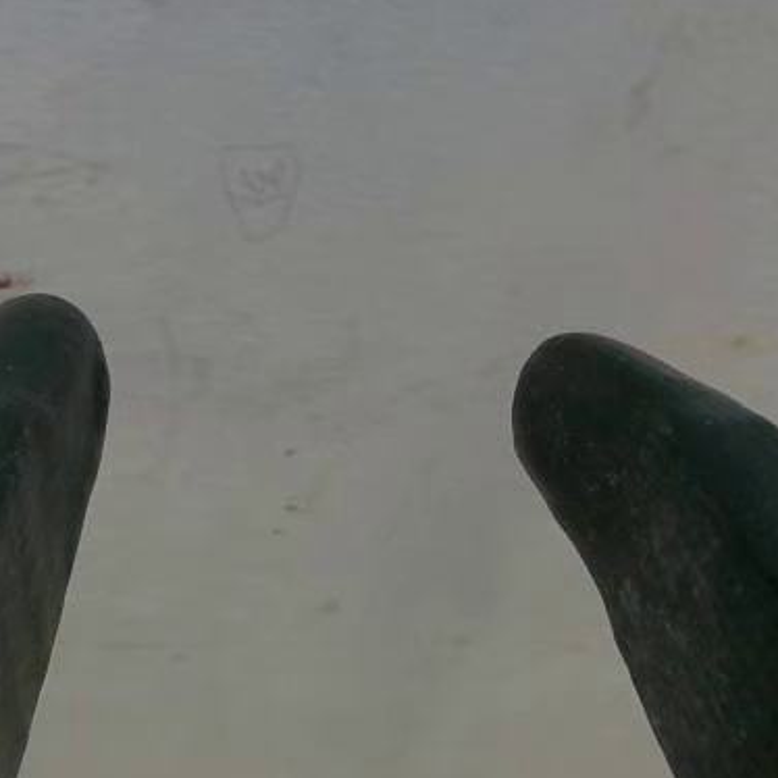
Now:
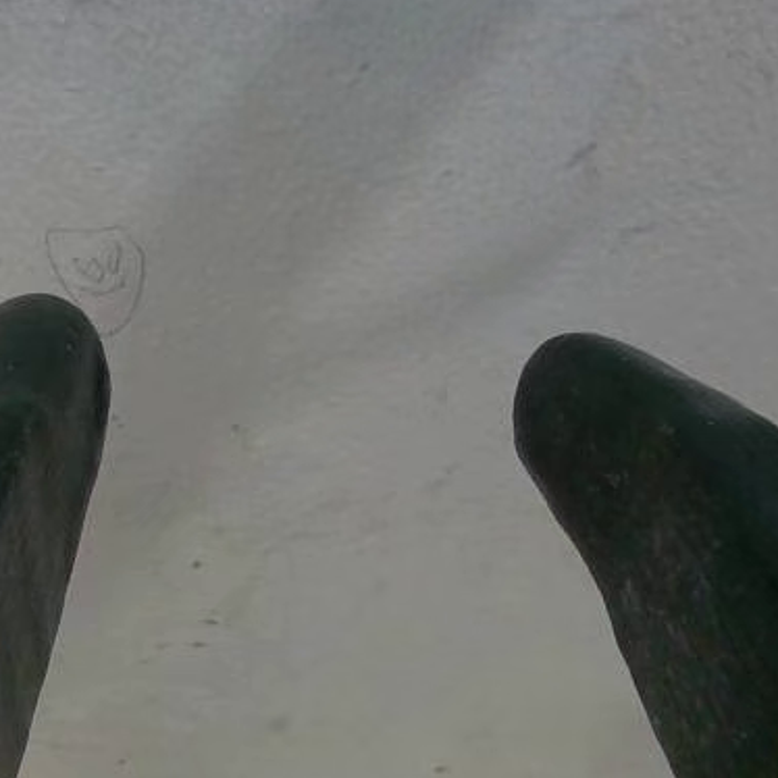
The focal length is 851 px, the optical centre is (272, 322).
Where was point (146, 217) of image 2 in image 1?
[308, 137]
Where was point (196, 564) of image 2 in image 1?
[290, 452]
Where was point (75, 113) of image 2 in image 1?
[269, 48]
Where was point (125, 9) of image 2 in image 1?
out of view
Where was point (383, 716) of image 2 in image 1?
[423, 591]
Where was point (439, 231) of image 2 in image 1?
[531, 152]
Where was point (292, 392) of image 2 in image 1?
[396, 290]
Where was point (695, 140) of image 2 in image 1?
[720, 82]
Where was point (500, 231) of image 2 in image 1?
[575, 152]
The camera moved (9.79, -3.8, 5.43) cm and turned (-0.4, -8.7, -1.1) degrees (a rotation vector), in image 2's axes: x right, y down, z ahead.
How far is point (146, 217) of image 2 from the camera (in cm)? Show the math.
Same point in image 1: (308, 137)
Lens distortion: small
Without the rotation = (308, 137) rotated by (0.4, 8.7, 1.1) degrees = (443, 129)
Parallax in x = 443 - 146 = 297 px
Pixels from centre = 443 - 272 = 171 px
Depth = (focal length · move right - pixels from centre · move ahead) / parallax = (851 · 9.79 - 171 · 5.43) / 297 = (8331.29 - 928.53) / 297 = 7402.76 / 297 = 24.9 cm
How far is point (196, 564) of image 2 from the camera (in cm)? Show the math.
Same point in image 1: (290, 452)
Lens distortion: small
Without the rotation = (290, 452) rotated by (0.4, 8.7, 1.1) degrees = (418, 449)
Parallax in x = 418 - 196 = 222 px
Pixels from centre = 418 - 272 = 146 px
Depth = (focal length · move right - pixels from centre · move ahead) / parallax = (851 · 9.79 - 146 · 5.43) / 222 = (8331.29 - 792.78) / 222 = 7538.51 / 222 = 34.0 cm
